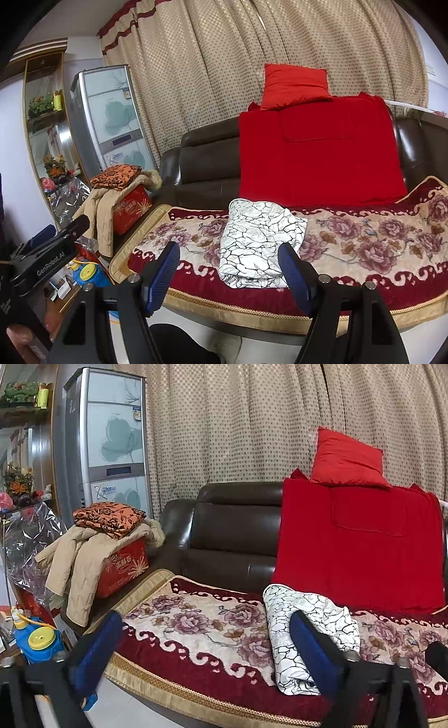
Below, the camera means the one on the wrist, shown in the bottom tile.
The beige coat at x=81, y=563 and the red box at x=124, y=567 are 19.9 cm apart.
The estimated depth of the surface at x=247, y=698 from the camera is 38.3 cm.
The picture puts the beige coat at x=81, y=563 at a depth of 58.0 cm.
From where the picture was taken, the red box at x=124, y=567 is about 76.1 cm away.
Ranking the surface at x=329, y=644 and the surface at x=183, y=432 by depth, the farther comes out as the surface at x=183, y=432.
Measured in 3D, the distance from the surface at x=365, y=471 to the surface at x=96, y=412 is 141.1 cm.
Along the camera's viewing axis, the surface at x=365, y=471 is 77.7 cm out.
